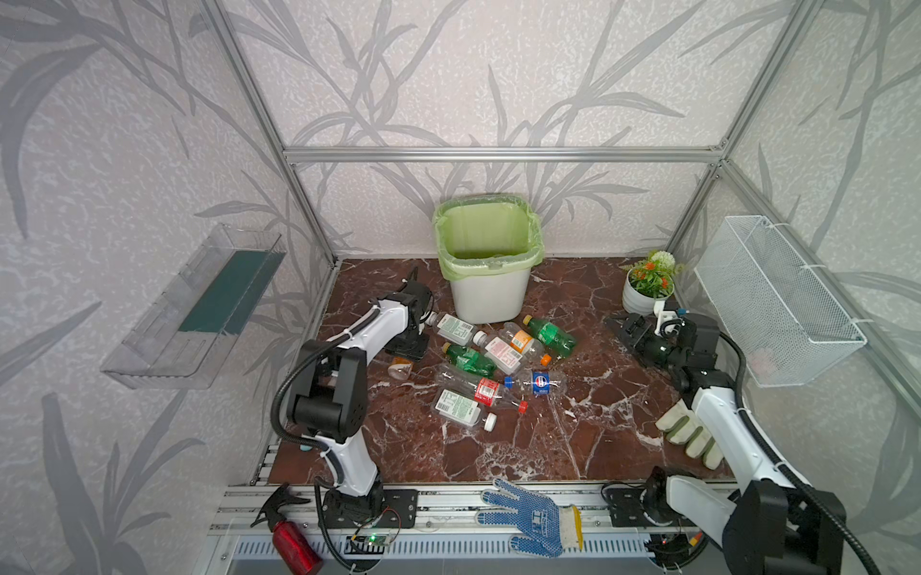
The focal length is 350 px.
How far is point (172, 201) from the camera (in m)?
0.651
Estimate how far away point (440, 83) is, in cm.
85.6
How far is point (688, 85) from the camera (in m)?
0.861
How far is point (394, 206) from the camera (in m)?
1.126
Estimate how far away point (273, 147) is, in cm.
92.5
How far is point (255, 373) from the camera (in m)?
0.889
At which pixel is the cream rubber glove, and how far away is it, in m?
(681, 429), 0.847 m
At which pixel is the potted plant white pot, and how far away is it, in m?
(651, 279), 0.952 m
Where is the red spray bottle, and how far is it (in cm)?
(291, 546), 67.9 cm
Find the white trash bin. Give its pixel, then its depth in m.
(488, 298), 1.011 m
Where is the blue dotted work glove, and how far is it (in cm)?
(546, 527), 72.5 cm
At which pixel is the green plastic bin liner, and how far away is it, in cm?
(475, 235), 104.4 cm
